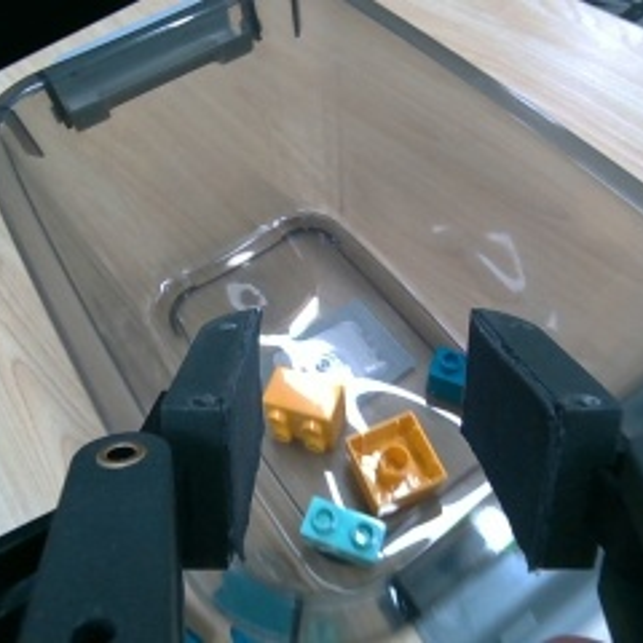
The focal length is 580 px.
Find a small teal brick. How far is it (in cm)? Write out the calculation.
Position in the image: (344, 531)
Edges: (304, 518), (379, 546)
Size in the image = sqrt((379 - 304)^2 + (546 - 518)^2) = 80 px
Real size: about 3.1 cm
Distance = focal length * real size / size in the image = 580 * 3.1 / 80 = 22.5 cm
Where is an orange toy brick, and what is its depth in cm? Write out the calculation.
Position in the image: (304, 395)
Edges: (294, 437), (316, 373)
Size in the image = sqrt((316 - 294)^2 + (437 - 373)^2) = 68 px
Real size: about 3.1 cm
Distance = focal length * real size / size in the image = 580 * 3.1 / 68 = 26.4 cm
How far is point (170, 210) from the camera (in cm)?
31.0
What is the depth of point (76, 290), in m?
0.170
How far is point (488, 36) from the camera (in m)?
0.433
